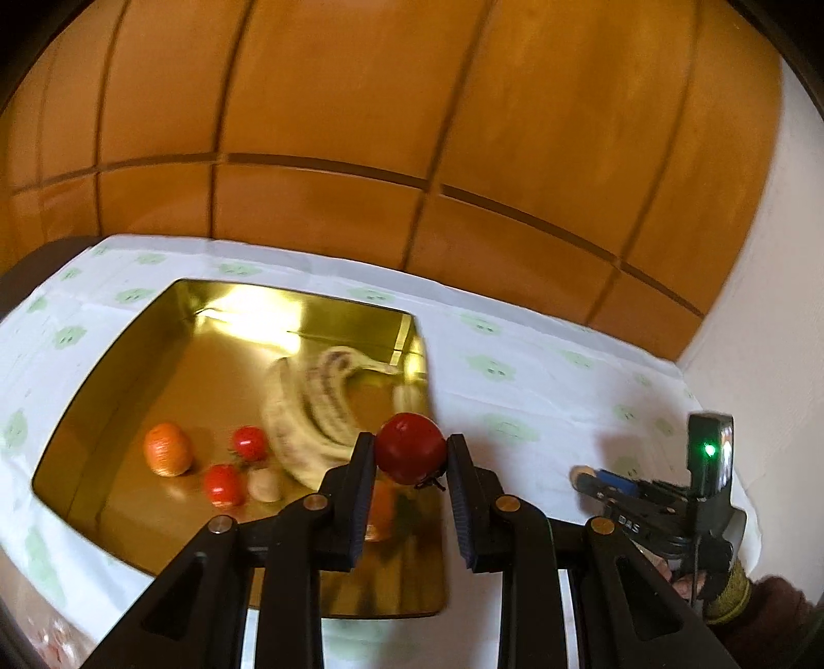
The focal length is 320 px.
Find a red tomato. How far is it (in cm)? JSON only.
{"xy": [410, 446], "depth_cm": 10.4}
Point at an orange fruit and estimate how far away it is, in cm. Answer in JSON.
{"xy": [168, 448], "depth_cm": 16.3}
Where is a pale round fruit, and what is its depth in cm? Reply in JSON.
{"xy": [265, 485], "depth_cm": 18.3}
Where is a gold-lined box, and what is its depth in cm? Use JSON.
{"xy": [155, 361], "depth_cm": 24.6}
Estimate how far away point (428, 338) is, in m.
0.40
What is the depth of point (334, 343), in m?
0.34
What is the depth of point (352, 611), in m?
0.15
